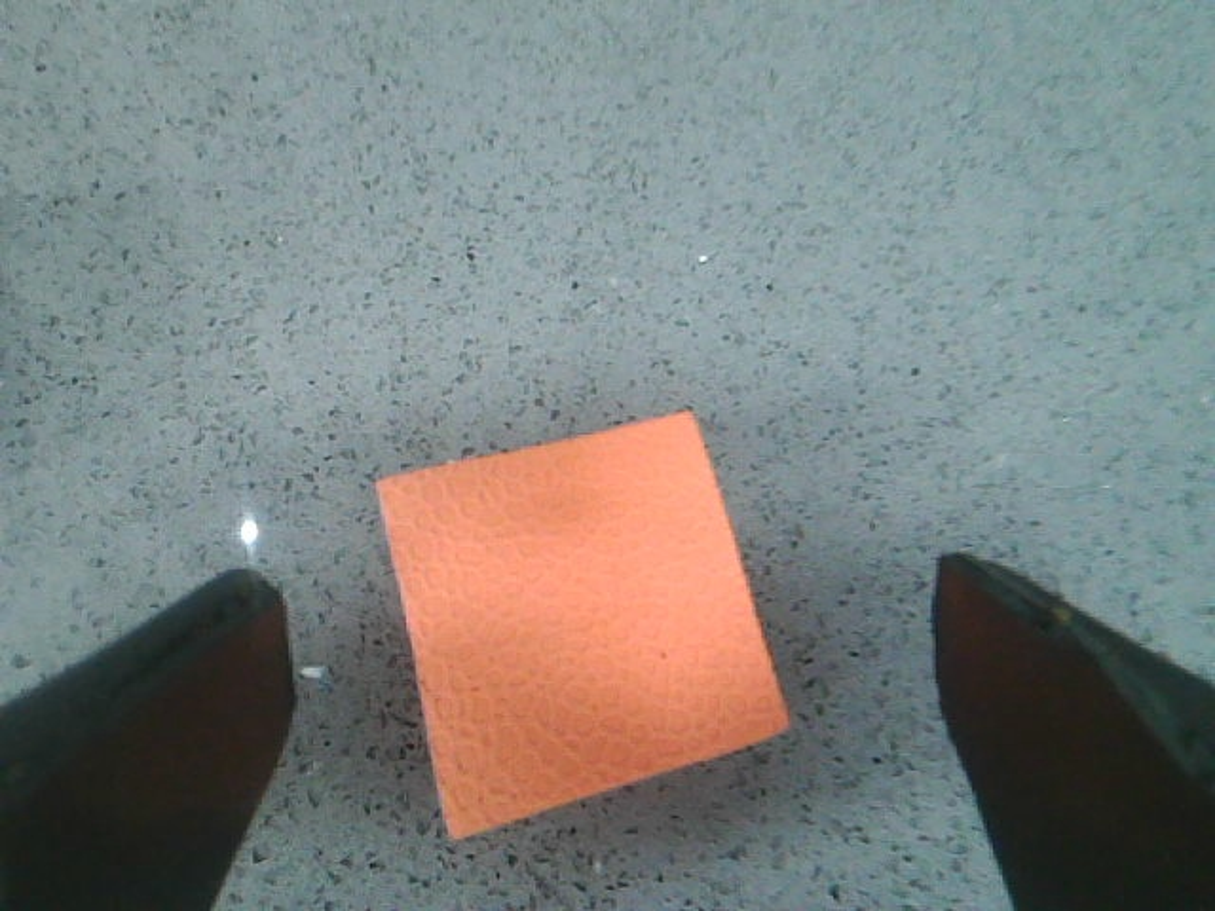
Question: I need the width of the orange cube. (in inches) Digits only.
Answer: 2.3

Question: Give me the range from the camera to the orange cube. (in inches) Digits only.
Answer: 6.1

